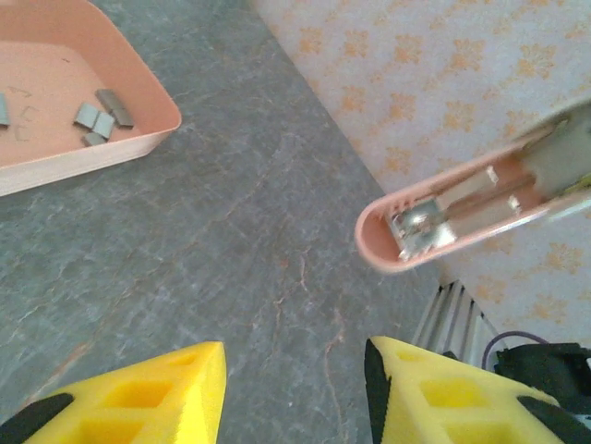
depth order the stapler seen at [443, 218] vs pixel [162, 361] - farther	stapler seen at [443, 218]
pixel [114, 381] depth (inches)	2.8
pixel [436, 65] or pixel [150, 34] in front	pixel [150, 34]
pixel [466, 28] depth value (inches)	22.0
measured depth of pixel [160, 95] (inches)	11.6
direct distance pixel [258, 21]–the stapler seen at [443, 218] (inches)	25.8
camera range to pixel [258, 21] (inches)	25.6
distance between pixel [466, 28] and pixel [436, 65] (inches)	2.5
